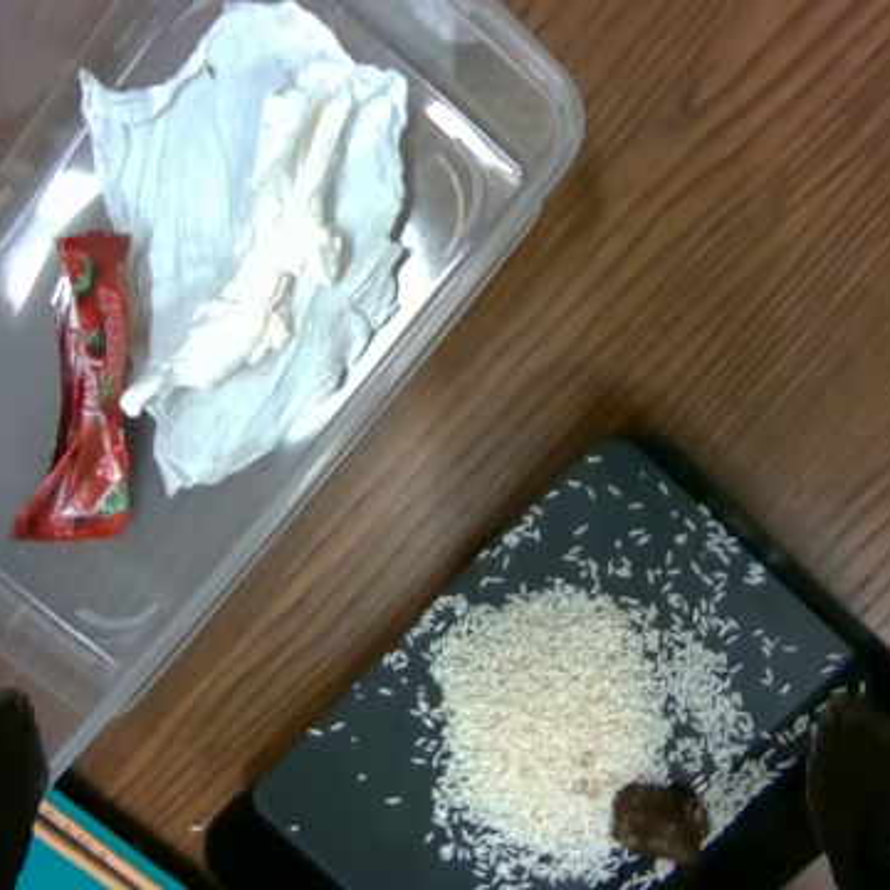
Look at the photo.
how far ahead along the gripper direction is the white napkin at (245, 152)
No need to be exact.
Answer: Around 0.27 m.
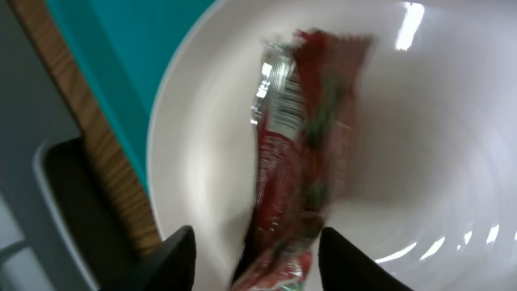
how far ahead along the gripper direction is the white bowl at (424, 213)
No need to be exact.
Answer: Around 0.01 m.
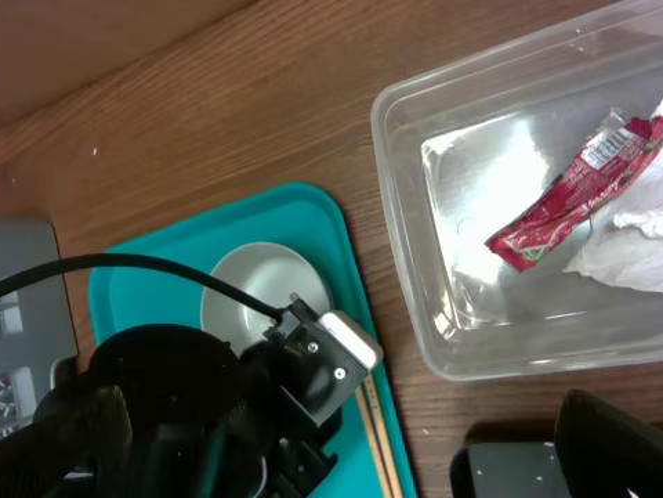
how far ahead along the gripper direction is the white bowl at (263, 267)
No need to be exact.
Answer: Around 0.29 m.
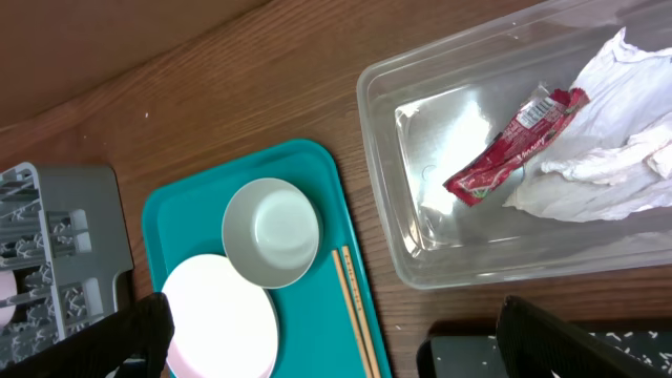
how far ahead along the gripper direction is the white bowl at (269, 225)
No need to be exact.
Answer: Around 0.29 m.
